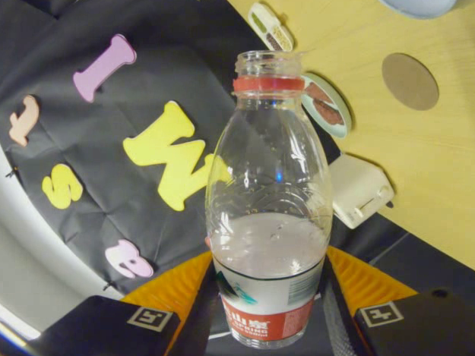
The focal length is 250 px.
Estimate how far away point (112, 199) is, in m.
0.790
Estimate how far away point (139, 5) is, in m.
0.731
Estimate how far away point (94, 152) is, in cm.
77.3
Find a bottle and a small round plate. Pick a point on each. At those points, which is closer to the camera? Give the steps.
Bottle: pixel (270, 189), depth: about 9.6 cm
Small round plate: pixel (334, 108), depth: about 52.8 cm
Compare the depths: 9.6 < 52.8
Closer to the camera: bottle
